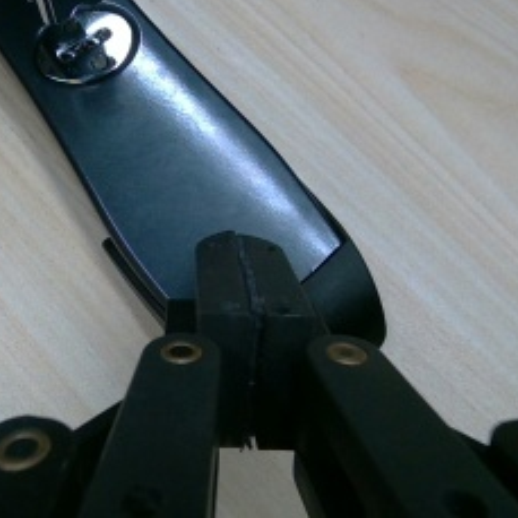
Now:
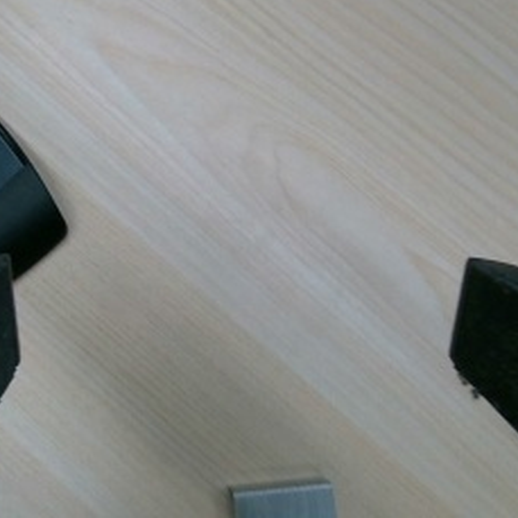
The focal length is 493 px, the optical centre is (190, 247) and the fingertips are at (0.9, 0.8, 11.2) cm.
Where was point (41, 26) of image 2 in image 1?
[326, 39]
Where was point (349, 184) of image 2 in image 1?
out of view
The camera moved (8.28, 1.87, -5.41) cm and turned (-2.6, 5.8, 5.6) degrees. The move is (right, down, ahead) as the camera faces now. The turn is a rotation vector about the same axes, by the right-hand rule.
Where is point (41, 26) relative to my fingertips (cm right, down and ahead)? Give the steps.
In image 1: (326, 39)
Lens distortion: small
Without the rotation = (326, 39) rotated by (2.6, -5.8, -5.6) degrees = (254, 7)
Parallax in x = 254 − 41 = 213 px
Pixels from centre = 254 − 190 = 64 px
Depth = (focal length × move right − pixels from centre × move ahead) ÷ parallax = (493 × 8.28 − 64 × (-5.41)) ÷ 213 = (4082.04 − (-346.24)) ÷ 213 = 4428.28 ÷ 213 = 20.8 cm
Right of the camera = (x − centre x) × depth ÷ focal length = (41 − 190) × 20.8 ÷ 493 = -6.3 cm
Down from the camera = (y − centre y) × depth ÷ focal length = (26 − 247) × 20.8 ÷ 493 = -9.3 cm
From the fingertips = (right, down, depth) − fingertips = (-6.3, -9.3, 20.8) − (0.9, 0.8, 11.2) = (-7.2, -10.1, 9.6) cm
Between the fingers? no
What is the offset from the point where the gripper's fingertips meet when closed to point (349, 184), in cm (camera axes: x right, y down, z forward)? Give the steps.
In image 1: out of view, so can't triangulate
Estimated depth ≈ 20.3 cm
Right of the camera = (x − centre x) × depth ÷ focal length = (349 − 190) × 20.3 ÷ 493 = 6.5 cm
Down from the camera = (y − centre y) × depth ÷ focal length = (184 − 247) × 20.3 ÷ 493 = -2.6 cm
From the fingertips = (right, down, depth) − fingertips = (6.5, -2.6, 20.3) − (0.9, 0.8, 11.2) = (5.6, -3.4, 9.1) cm
Between the fingers? no
